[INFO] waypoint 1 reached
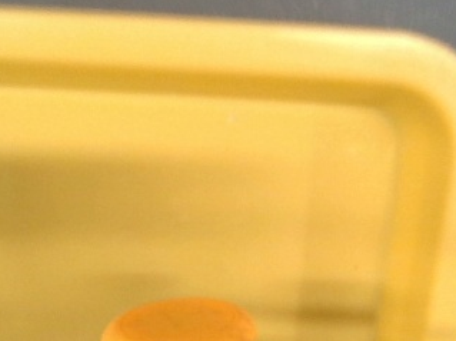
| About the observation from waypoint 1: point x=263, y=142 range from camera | 7.7 inches. |
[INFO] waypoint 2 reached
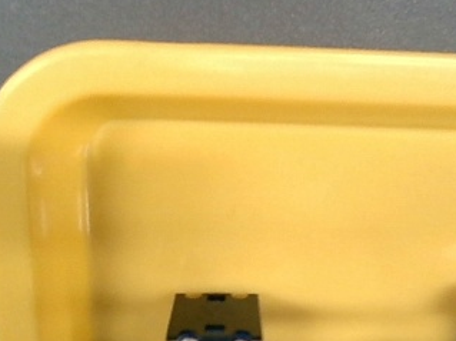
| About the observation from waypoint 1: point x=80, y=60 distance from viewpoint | 6.7 inches. |
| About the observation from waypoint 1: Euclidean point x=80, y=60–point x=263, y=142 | 2.6 inches. |
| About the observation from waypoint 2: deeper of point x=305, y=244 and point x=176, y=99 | Point x=305, y=244. |
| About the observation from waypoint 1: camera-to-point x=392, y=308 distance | 7.9 inches. |
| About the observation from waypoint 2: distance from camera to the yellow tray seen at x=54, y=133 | 6.6 inches. |
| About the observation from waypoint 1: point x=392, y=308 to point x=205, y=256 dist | 2.8 inches. |
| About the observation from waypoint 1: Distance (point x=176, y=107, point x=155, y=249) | 2.1 inches. |
